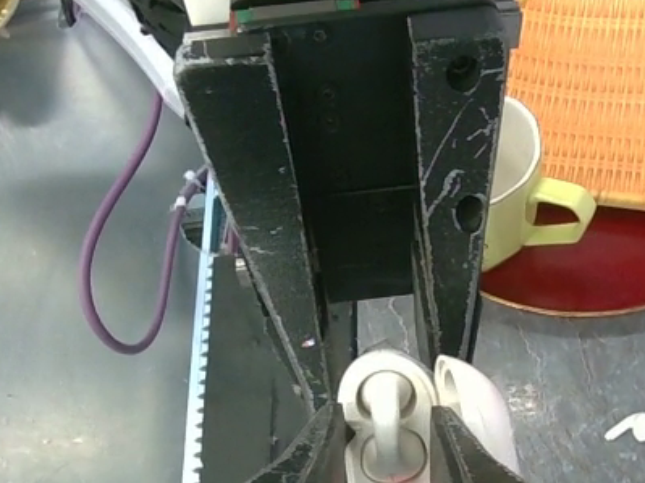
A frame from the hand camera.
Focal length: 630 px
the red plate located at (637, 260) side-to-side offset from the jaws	right by 0.173m
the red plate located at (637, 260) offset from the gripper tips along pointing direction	0.245m
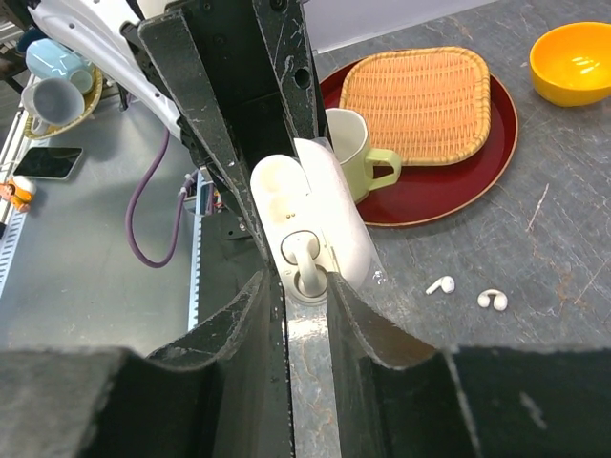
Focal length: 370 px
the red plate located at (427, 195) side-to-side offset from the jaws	right by 0.159m
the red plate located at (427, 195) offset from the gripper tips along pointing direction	0.255m
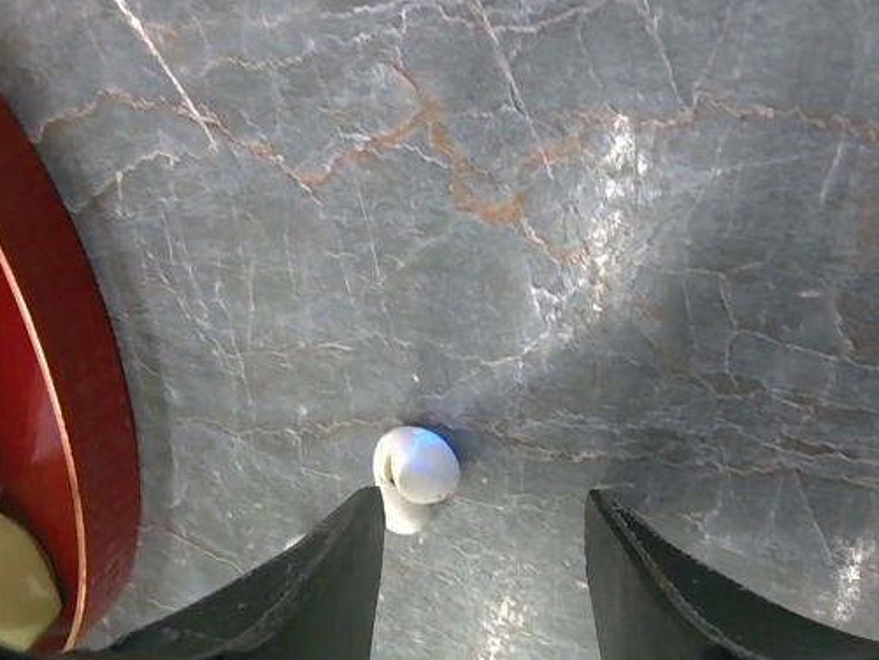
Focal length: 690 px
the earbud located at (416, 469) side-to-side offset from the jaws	left by 0.016m
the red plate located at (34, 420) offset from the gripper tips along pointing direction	0.077m
